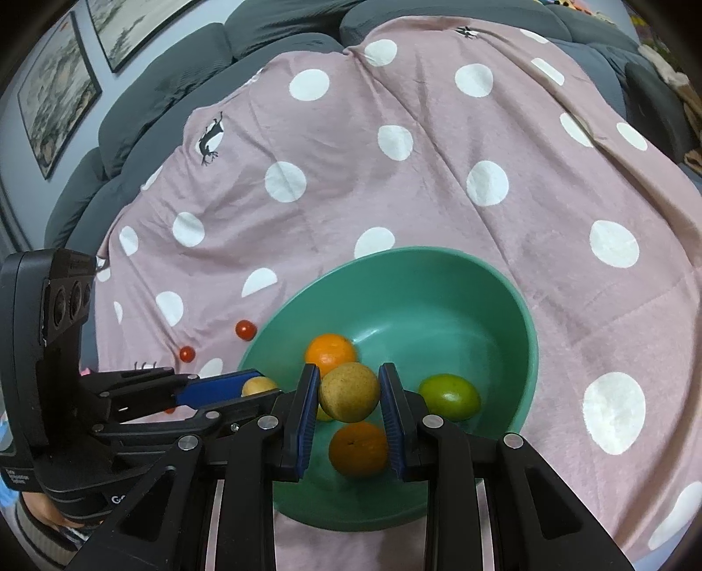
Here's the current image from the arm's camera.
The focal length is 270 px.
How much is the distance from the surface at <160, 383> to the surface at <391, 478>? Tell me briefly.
I'd say 15.9 cm.

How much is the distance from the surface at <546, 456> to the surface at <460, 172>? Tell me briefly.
I'd say 36.6 cm.

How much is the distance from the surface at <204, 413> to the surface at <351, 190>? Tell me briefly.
I'd say 39.8 cm.

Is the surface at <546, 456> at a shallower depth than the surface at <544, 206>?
Yes.

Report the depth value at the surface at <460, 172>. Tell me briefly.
34.2 cm.

